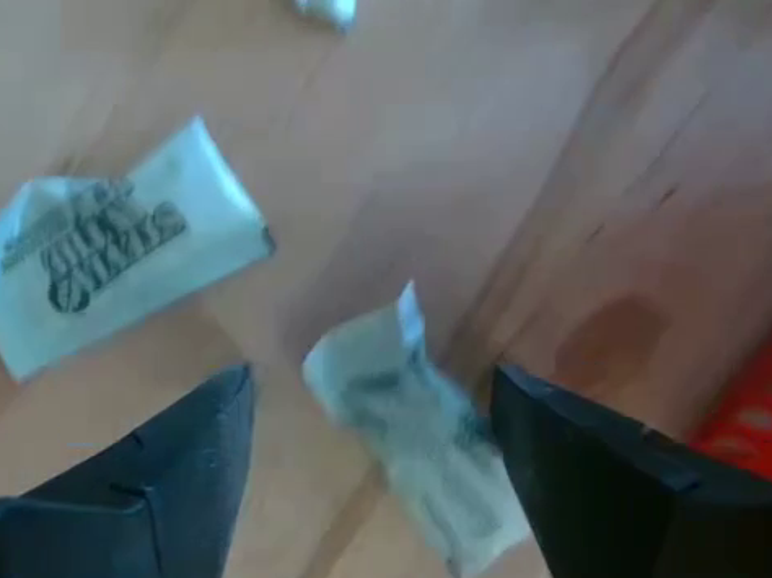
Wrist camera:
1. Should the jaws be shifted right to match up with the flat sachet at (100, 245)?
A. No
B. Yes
A
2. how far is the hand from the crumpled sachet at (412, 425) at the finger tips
1.1cm
